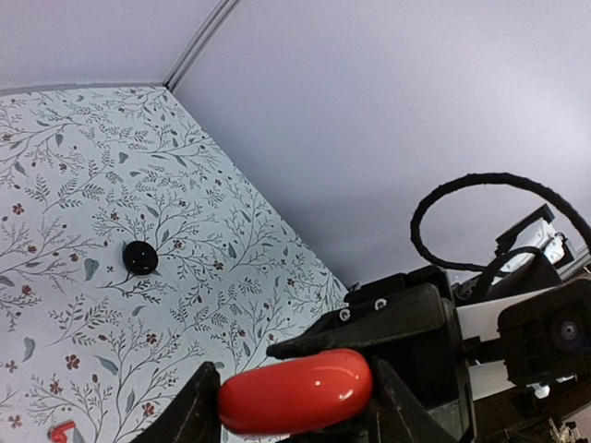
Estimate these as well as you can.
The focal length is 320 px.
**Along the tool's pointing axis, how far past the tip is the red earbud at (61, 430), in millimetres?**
25 millimetres

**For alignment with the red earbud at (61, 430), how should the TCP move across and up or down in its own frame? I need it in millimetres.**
left: 220 millimetres, down: 179 millimetres

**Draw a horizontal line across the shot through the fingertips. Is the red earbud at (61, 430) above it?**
no

